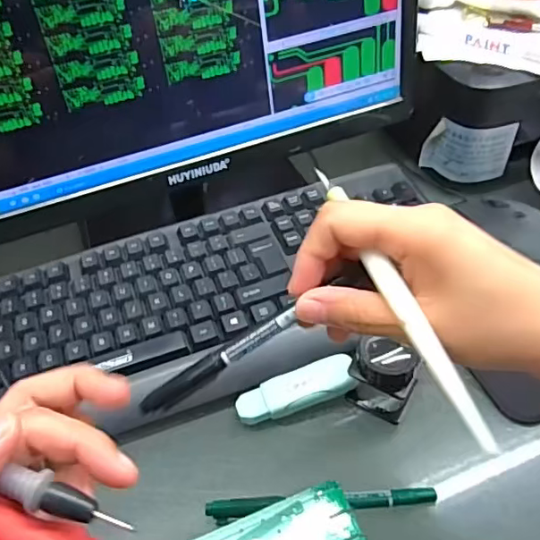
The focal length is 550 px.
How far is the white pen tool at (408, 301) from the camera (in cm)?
23.6
